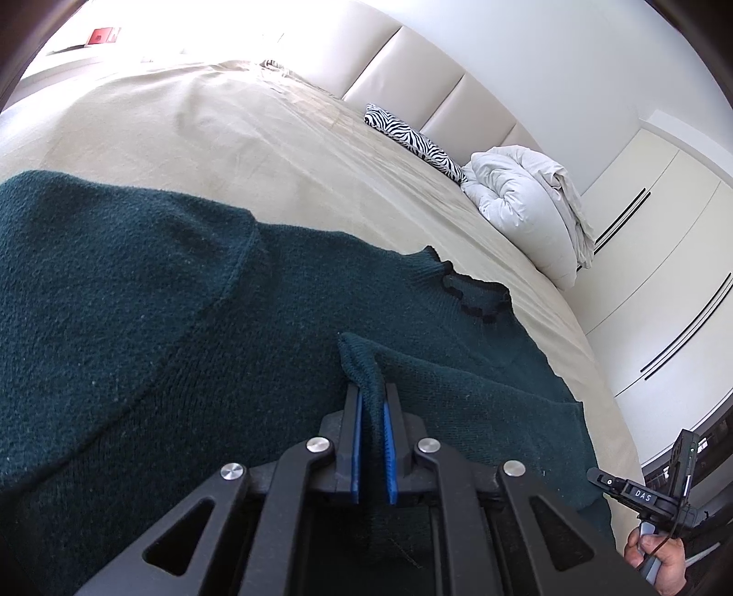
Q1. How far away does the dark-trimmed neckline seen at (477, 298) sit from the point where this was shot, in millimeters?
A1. 246 millimeters

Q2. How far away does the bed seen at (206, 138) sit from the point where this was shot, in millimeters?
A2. 173 millimeters

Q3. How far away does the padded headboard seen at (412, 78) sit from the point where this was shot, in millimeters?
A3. 1108 millimeters

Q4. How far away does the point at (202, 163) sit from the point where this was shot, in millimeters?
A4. 149 millimeters

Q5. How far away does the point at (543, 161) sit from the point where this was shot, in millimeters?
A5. 885 millimeters

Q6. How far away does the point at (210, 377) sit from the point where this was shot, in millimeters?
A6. 83 millimeters

